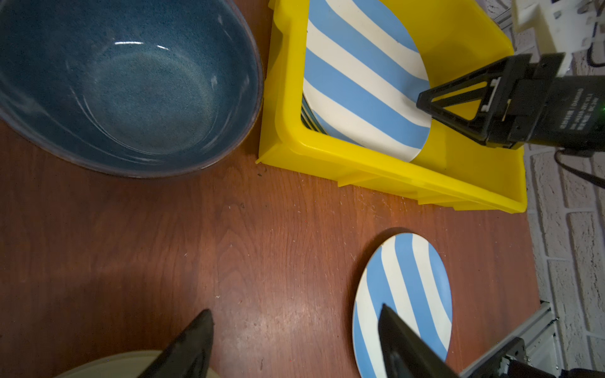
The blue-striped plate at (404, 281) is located 259 millimeters from the end effector's fingertips.
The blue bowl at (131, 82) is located 200 millimeters from the end effector's fingertips.
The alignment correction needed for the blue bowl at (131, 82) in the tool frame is 127 millimeters left and 88 millimeters up.
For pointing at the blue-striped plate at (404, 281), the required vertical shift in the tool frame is down.
